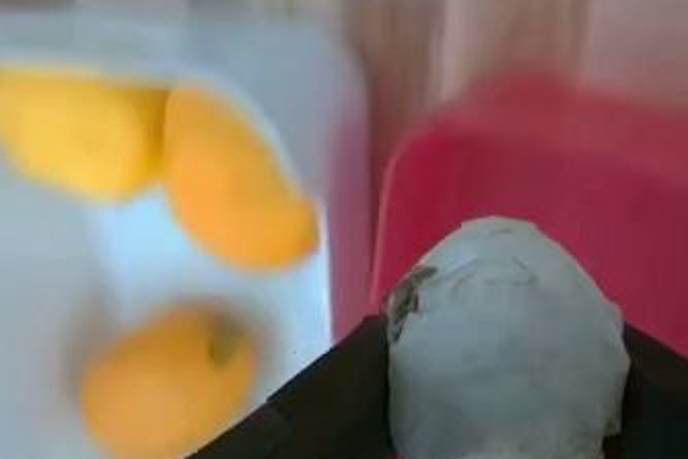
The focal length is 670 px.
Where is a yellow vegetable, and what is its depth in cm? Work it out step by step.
Position in the image: (165, 387)
Edges: (95, 438), (247, 336)
Size in the image = √((247 − 95)² + (438 − 336)²) = 183 px
Actual size ≈ 6.9 cm
Distance from the camera = focal length × actual size / size in the image = 670 × 6.9 / 183 = 25.3 cm
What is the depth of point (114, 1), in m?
0.228
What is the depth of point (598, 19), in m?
0.199
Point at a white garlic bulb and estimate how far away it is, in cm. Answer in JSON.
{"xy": [507, 367], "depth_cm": 9.1}
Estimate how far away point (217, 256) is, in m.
0.210
